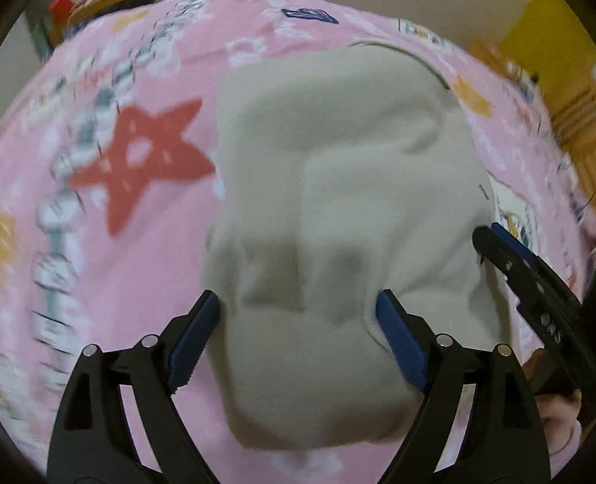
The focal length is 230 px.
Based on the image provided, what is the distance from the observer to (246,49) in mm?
244

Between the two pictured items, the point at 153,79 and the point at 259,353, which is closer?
the point at 259,353

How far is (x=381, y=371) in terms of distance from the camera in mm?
127

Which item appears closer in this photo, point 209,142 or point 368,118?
point 368,118

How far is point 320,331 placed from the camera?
0.440ft

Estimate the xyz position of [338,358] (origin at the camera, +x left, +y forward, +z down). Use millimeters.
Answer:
(-25, 130, 71)

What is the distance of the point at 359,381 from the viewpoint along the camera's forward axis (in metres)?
0.126

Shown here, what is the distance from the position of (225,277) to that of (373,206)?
98mm

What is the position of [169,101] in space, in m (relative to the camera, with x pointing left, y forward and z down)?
(0.143, 0.199, -0.154)

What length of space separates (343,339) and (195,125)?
0.225m

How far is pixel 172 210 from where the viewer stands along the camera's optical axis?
173 mm

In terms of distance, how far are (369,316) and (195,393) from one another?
0.459ft

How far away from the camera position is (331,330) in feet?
0.441

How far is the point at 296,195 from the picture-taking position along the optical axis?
139 mm

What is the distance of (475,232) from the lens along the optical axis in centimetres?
13.9

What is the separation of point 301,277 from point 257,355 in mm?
55

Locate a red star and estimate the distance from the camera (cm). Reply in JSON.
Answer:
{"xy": [141, 160], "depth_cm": 17.7}
